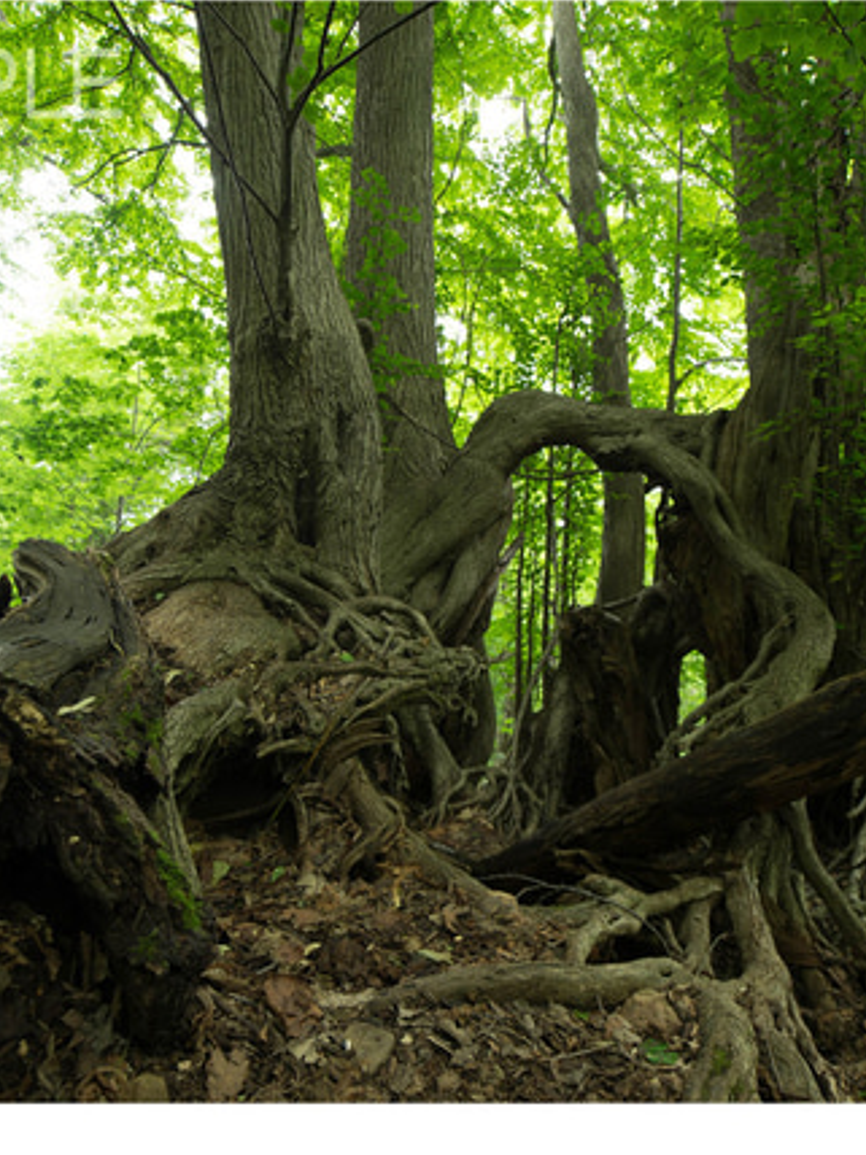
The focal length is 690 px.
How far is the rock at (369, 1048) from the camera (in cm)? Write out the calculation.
Opposite edges: (369, 1023), (369, 1075)
True size ~ 11.6 cm
Apparent size = 1075 - 1023 = 52 px
Distance from the camera = focal length * true size / apparent size = 690 * 11.6 / 52 = 153.9 cm
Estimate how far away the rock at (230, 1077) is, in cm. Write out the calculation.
Opposite edges: (217, 1047), (217, 1101)
True size ~ 10.9 cm
Apparent size = 1101 - 1047 = 54 px
Distance from the camera = focal length * true size / apparent size = 690 * 10.9 / 54 = 139.3 cm
